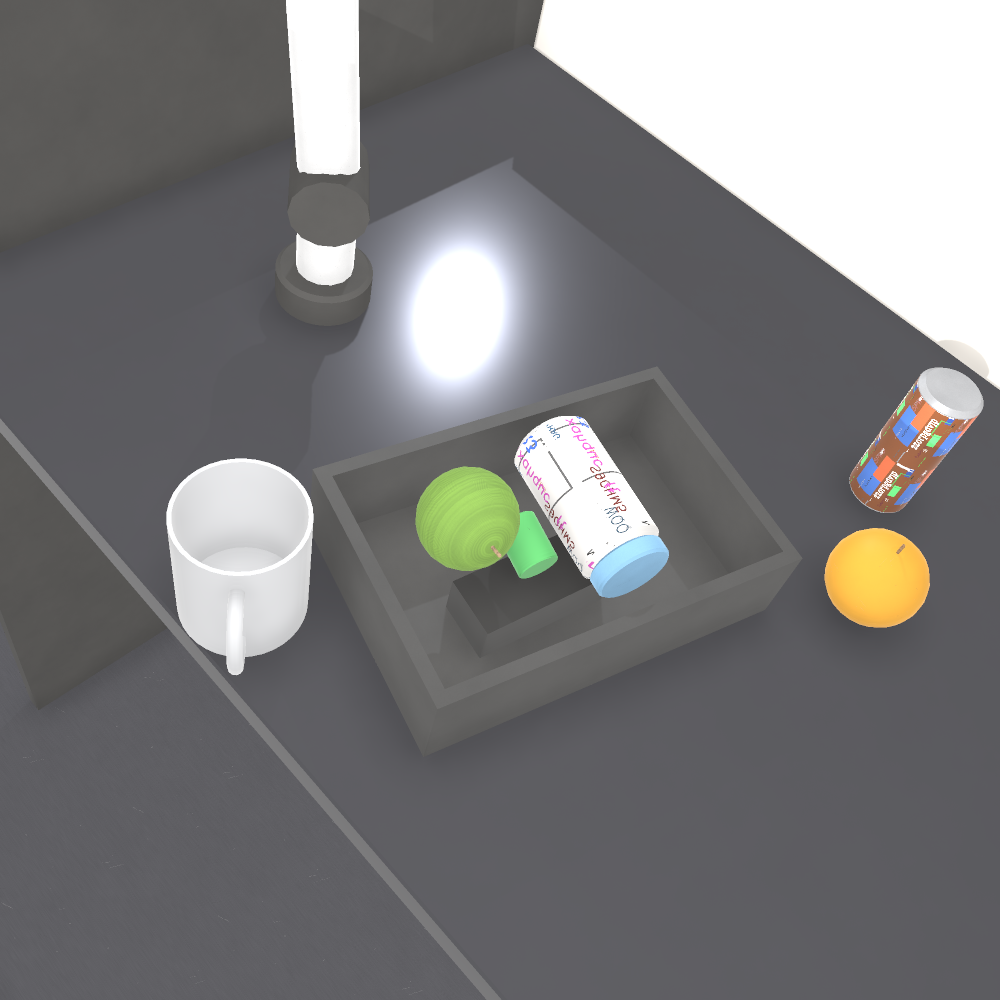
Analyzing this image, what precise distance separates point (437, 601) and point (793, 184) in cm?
62.9

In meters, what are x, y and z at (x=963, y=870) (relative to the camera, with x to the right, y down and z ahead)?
(0.322, 0.257, 0.755)

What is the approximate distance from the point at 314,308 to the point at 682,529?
0.36 meters

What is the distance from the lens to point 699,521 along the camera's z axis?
881 mm

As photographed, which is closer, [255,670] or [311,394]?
[255,670]

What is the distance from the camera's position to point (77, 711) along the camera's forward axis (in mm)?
1509

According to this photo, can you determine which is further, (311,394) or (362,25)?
(362,25)

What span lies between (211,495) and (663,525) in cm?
36.0

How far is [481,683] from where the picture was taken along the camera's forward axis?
0.69 m

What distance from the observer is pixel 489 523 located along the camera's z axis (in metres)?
0.72

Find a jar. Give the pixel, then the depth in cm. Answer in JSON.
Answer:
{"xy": [591, 506], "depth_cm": 76.1}

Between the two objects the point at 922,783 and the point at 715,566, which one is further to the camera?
the point at 715,566

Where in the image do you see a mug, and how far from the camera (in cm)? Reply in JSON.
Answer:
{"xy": [240, 537], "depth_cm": 79.1}

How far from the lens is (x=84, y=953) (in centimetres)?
133.2

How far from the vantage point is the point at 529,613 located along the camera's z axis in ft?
2.53

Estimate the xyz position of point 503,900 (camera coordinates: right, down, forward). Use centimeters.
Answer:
(0.2, 25.3, 68.8)

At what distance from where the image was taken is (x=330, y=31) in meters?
0.75

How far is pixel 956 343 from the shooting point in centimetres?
109.0

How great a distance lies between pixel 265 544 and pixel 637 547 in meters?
0.27
